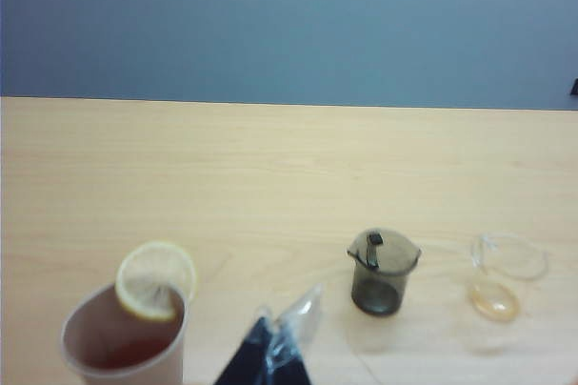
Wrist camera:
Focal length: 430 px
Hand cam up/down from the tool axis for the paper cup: down
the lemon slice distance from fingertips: 23.9 centimetres
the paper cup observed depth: 31.7 centimetres
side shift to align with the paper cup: left by 13.0 centimetres
